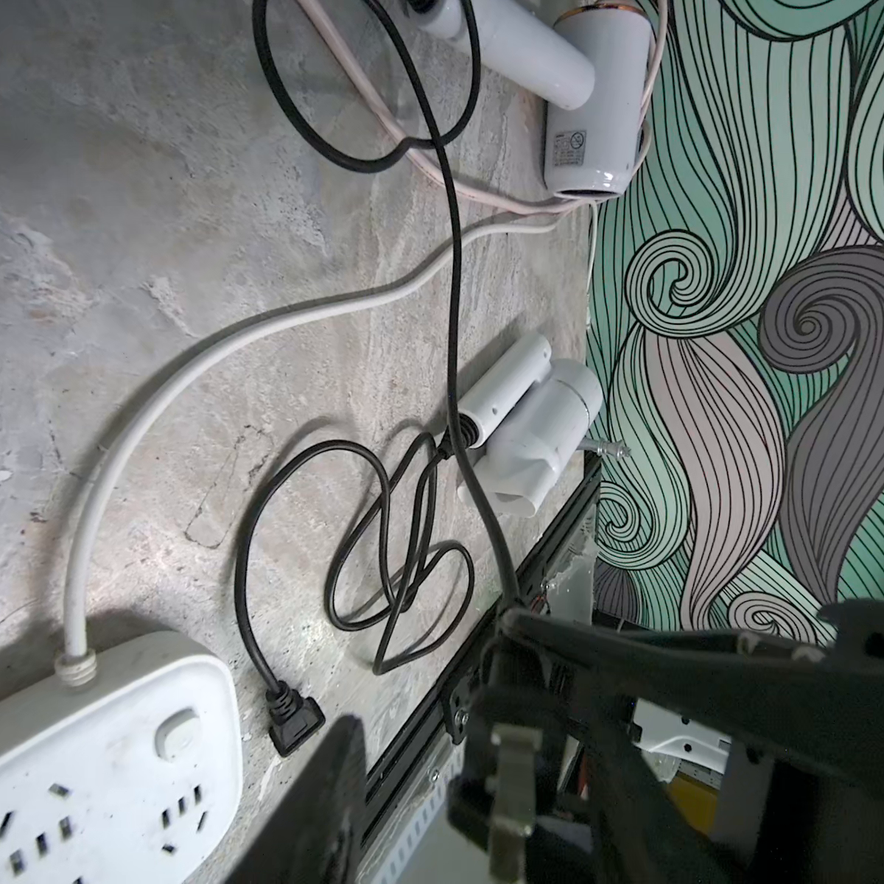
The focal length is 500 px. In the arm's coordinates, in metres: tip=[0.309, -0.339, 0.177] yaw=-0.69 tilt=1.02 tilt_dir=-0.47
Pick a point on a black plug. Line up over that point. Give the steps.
Black plug: pixel (504, 751)
Spot straight below the gripper: (102, 537)
Offset right in the image ≈ 0.000 m
Offset up in the image ≈ -0.001 m
Image right, in the arm's axes = (cos(yaw), sin(yaw)) = (cos(-0.69), sin(-0.69)) = (0.771, -0.637)
Image up, in the arm's axes = (-sin(yaw), cos(yaw)) = (0.637, 0.771)
Move = offset right * image right + offset up * image up = 0.000 * (0.771, -0.637) + (-0.001) * (0.637, 0.771) = (-0.001, -0.001) m
Goal = tip + move = (0.309, -0.339) + (-0.001, -0.001) = (0.308, -0.340) m
Distance to move = sqrt((-0.001)^2 + (-0.001)^2) = 0.001 m
Lined up before the move (within 0.02 m)? 0.001 < 0.02, so yes
